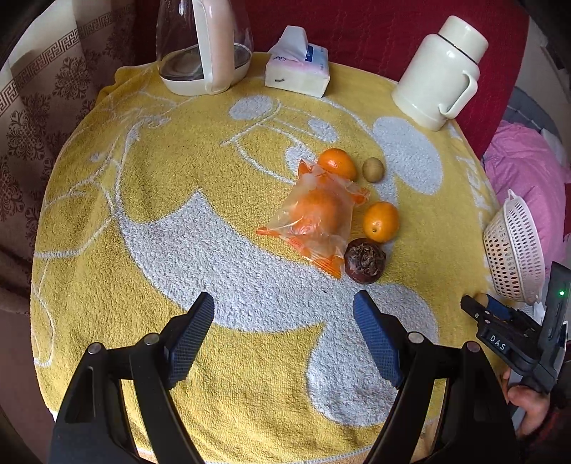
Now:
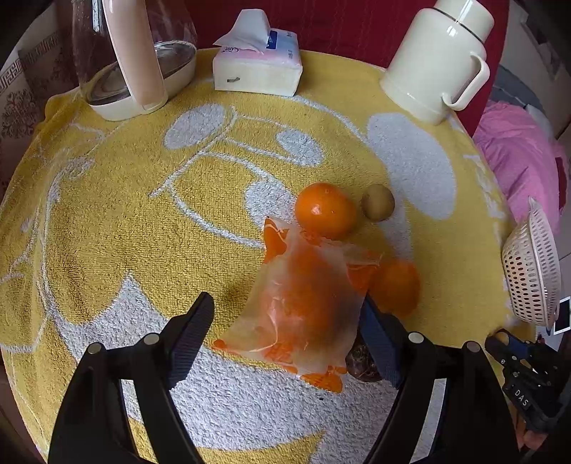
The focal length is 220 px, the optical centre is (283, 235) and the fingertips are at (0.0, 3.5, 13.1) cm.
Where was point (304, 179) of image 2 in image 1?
[324, 149]
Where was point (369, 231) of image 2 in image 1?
[366, 187]
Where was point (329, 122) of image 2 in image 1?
[345, 117]
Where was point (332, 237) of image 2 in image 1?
[340, 175]
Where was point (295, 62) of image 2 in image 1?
[325, 73]
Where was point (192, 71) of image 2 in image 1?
[246, 71]
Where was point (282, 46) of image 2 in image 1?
[316, 60]
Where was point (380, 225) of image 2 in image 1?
[373, 185]
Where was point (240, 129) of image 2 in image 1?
[283, 114]
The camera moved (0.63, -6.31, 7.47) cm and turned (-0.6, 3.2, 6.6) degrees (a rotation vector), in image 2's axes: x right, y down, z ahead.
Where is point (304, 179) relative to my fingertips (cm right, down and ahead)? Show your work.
In image 1: (324, 149)
Lens distortion: too large to triangulate
Estimated depth ≈ 16.5 cm
Right of the camera = (x − centre x) × depth ÷ focal length = (304 − 283) × 16.5 ÷ 220 = 1.6 cm
Down from the camera = (y − centre y) × depth ÷ focal length = (179 − 235) × 16.5 ÷ 220 = -4.2 cm
From the fingertips = (right, down, depth) − fingertips = (1.6, -4.2, 16.5) − (0.0, 3.5, 13.1) = (1.6, -7.7, 3.4) cm
Between the fingers? no
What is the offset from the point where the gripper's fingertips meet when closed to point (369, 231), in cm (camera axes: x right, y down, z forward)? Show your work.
In image 1: (366, 187)
Lens distortion: too large to triangulate
Estimated depth ≈ 16.3 cm
Right of the camera ≈ 6.8 cm
Down from the camera ≈ -0.3 cm
From the fingertips = (right, down, depth) − fingertips = (6.8, -0.3, 16.3) − (0.0, 3.5, 13.1) = (6.8, -3.8, 3.2) cm
Between the fingers? no
